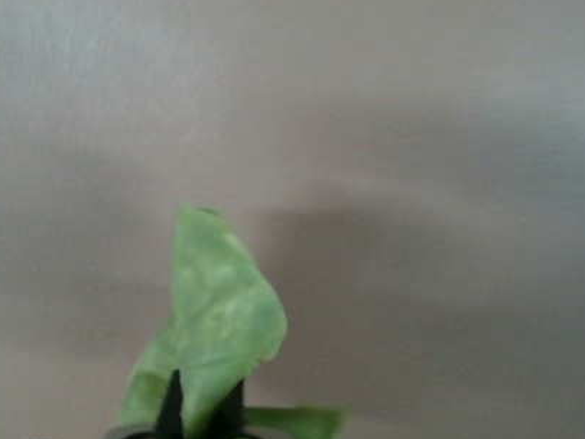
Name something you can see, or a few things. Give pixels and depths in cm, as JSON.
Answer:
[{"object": "lettuce leaf", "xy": [215, 311], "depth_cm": 15.5}]

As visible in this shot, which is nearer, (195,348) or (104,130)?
(195,348)

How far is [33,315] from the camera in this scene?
256 mm

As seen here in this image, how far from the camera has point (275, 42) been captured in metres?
0.23

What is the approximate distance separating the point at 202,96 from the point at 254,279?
0.11 metres

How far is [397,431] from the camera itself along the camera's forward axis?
268 millimetres

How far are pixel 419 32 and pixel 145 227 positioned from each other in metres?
0.14

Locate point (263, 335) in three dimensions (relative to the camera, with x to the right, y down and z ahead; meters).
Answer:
(-0.008, 0.031, 0.150)

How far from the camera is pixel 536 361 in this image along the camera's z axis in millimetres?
261

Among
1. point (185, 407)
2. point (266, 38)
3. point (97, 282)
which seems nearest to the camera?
point (185, 407)

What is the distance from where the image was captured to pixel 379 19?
0.23 metres

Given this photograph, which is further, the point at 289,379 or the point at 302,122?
the point at 289,379

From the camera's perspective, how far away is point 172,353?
0.17 m

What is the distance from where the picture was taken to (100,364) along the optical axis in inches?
10.28

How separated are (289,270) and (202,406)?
122 mm

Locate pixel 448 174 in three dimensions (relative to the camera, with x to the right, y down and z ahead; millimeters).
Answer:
(65, -19, 243)

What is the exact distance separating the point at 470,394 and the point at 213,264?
159 millimetres

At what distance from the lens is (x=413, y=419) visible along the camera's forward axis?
0.876ft
